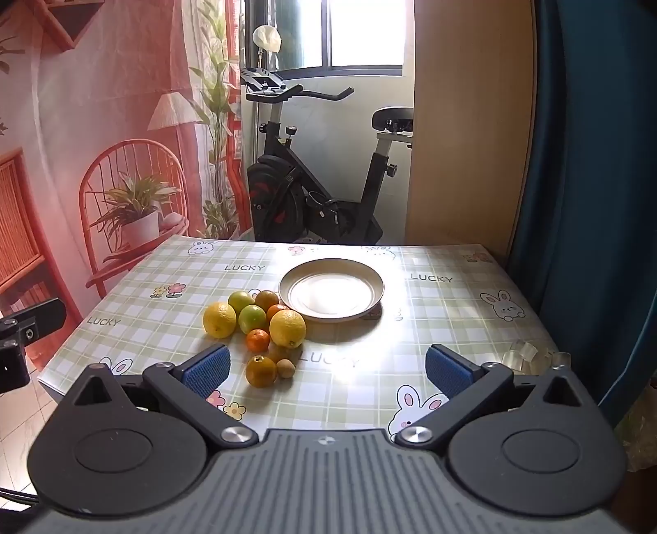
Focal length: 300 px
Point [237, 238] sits 140.8 cm from the camera.
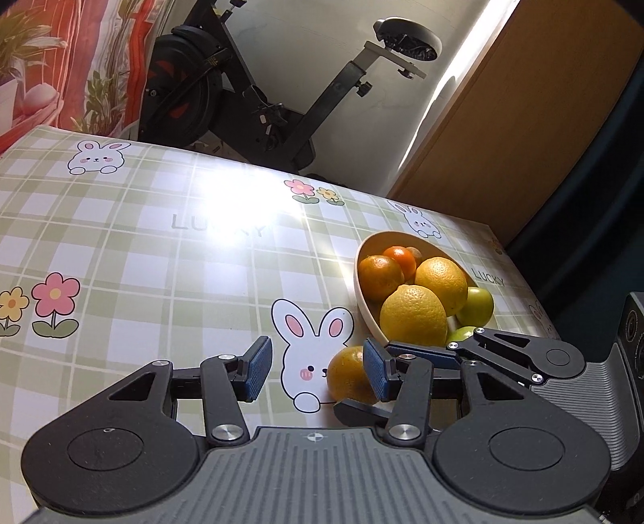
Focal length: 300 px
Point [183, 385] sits 8.8 cm from the camera.
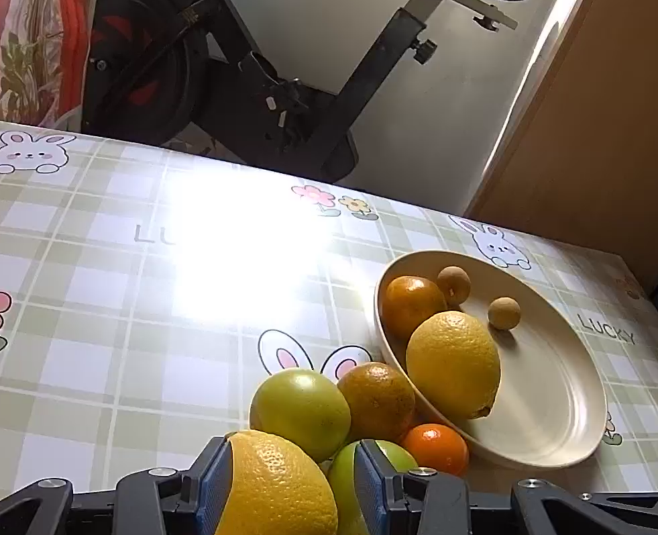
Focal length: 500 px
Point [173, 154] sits 42.2 cm from the camera.
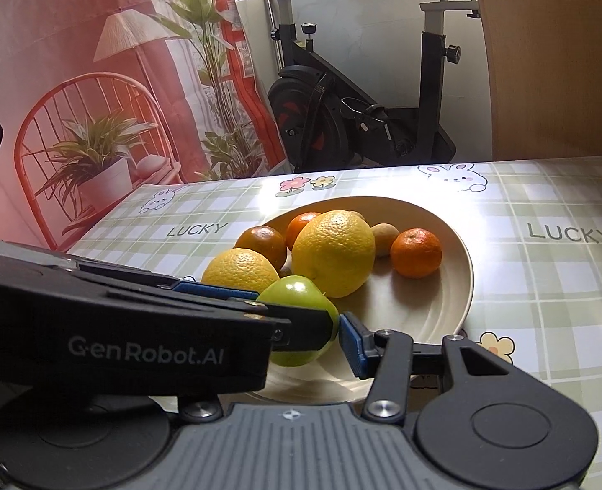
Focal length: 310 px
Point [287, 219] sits 28.2 cm from the camera.
